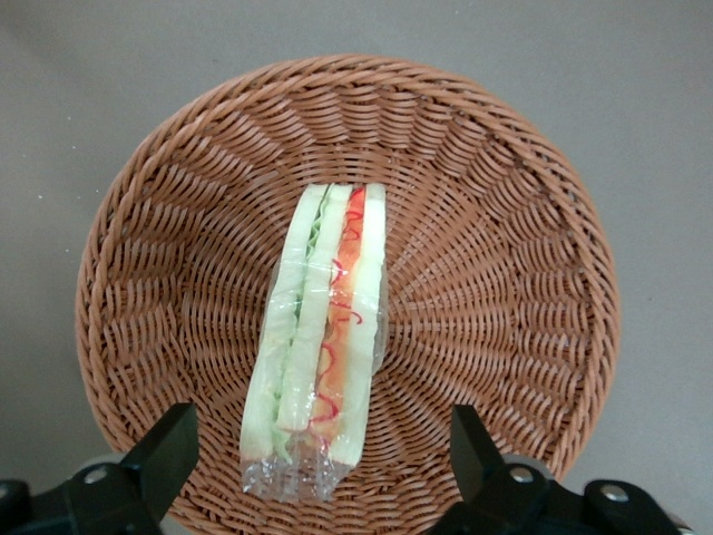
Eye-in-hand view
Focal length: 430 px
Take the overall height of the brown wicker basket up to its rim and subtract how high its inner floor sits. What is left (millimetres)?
46
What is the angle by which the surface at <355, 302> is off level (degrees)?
40
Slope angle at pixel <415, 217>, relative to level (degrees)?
2
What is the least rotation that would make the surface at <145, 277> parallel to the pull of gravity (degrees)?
30
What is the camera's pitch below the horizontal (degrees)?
82
